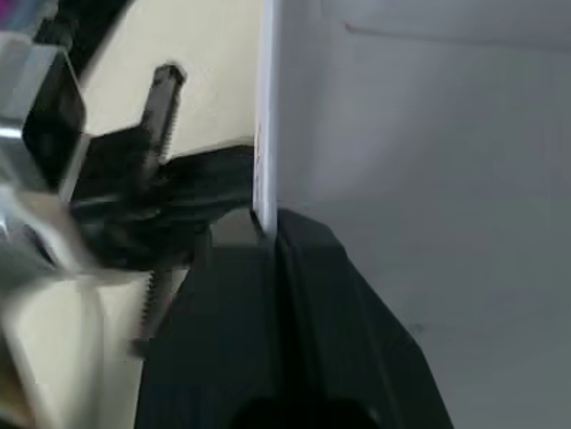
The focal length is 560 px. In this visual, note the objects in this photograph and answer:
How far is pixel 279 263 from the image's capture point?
0.079m

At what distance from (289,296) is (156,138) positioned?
5.86 inches

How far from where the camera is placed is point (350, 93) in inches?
4.58

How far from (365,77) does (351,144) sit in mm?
16

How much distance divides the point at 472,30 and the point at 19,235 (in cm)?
20.0

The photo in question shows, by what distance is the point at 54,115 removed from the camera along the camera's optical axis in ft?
0.572

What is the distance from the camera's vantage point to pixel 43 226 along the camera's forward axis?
20.6 cm

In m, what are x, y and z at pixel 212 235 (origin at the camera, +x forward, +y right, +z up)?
(0.080, -0.011, -0.003)

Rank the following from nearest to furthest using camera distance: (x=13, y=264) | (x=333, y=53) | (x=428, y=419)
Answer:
1. (x=428, y=419)
2. (x=333, y=53)
3. (x=13, y=264)

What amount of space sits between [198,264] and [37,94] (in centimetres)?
12.0

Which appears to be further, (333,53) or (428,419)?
(333,53)

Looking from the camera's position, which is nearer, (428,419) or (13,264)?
(428,419)

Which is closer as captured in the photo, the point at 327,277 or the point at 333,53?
the point at 327,277

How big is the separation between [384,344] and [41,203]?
0.160 metres

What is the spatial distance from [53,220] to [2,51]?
2.55 inches

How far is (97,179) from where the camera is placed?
199mm

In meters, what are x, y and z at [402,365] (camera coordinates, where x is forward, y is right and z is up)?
(0.067, 0.013, -0.017)

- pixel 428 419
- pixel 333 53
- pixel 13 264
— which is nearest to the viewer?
pixel 428 419

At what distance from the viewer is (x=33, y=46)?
17.4 cm

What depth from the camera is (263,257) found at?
0.076m

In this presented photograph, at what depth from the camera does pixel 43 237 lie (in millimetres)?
219

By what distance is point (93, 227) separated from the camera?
20.7 centimetres

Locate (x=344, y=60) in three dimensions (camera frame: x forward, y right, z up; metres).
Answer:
(0.117, 0.012, 0.032)
